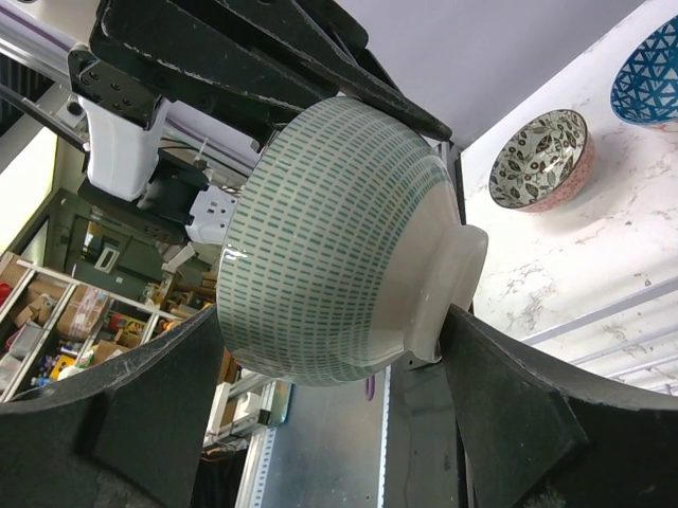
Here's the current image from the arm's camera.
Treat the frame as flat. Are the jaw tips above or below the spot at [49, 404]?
The jaw tips appear above the spot at [49, 404] in the frame.

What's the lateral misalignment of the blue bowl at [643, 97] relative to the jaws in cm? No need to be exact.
The horizontal offset in the image from the tool tip to the blue bowl at [643, 97] is 29 cm to the right.

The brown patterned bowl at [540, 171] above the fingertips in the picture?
Yes.

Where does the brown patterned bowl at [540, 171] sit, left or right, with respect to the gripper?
For alignment with the brown patterned bowl at [540, 171], the direction of travel is right.

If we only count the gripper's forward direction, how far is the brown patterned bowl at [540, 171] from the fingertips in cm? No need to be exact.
Along the tool axis, the brown patterned bowl at [540, 171] sits beyond the tool tip by 30 cm.

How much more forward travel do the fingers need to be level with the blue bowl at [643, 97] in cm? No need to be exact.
The along-axis distance from the fingertips to the blue bowl at [643, 97] works out to 28 cm.

